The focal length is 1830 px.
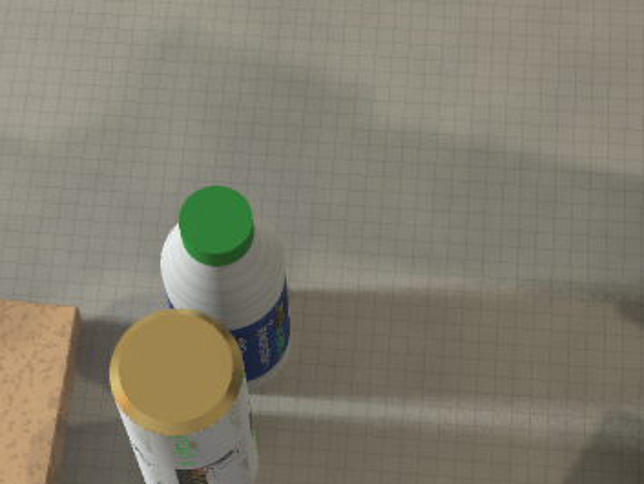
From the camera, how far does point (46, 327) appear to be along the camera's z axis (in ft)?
2.74

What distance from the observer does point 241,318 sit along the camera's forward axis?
2.507 ft

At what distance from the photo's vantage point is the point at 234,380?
712 mm

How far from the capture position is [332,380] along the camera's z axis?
85.1 centimetres

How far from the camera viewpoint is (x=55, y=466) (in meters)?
0.82

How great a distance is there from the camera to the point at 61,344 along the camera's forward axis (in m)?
0.83

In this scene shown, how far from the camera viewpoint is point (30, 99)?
0.91 meters

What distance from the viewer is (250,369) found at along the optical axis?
823 mm

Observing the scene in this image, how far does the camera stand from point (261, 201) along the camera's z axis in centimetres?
88.8
